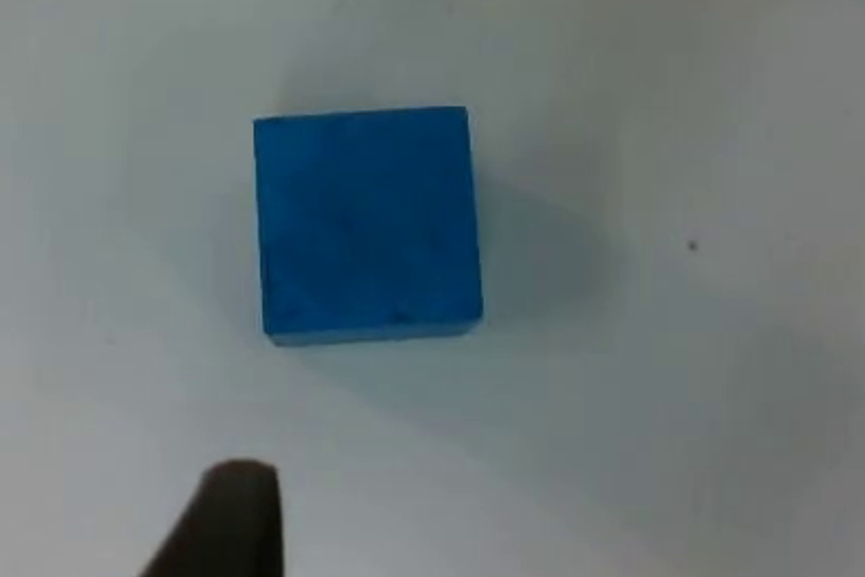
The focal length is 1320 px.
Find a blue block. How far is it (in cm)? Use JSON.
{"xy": [367, 191], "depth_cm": 30.2}
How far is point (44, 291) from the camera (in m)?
0.349
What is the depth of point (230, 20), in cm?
36.1
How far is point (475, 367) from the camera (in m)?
0.343
